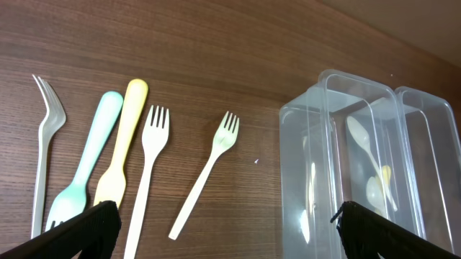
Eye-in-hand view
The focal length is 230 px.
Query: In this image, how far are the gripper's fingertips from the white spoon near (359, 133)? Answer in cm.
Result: About 34.5 centimeters.
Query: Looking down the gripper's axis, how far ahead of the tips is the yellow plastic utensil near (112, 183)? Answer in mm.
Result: About 114 millimeters.
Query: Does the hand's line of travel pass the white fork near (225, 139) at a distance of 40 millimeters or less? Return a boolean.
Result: False
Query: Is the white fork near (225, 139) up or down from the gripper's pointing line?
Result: Down.
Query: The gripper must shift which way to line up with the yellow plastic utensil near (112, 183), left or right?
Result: Left.
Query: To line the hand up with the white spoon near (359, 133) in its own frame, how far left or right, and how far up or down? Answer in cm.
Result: Right: 20.4 centimeters, down: 9.6 centimeters.
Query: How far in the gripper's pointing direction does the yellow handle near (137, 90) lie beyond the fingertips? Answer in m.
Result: About 0.185 meters.
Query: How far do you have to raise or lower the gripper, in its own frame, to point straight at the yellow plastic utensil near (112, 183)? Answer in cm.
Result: Down: 7.9 centimeters.
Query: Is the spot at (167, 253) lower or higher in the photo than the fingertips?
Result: Lower.
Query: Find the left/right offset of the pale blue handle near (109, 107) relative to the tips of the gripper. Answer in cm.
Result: Left: 12.9 centimeters.
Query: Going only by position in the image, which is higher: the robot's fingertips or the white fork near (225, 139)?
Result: The white fork near (225, 139).
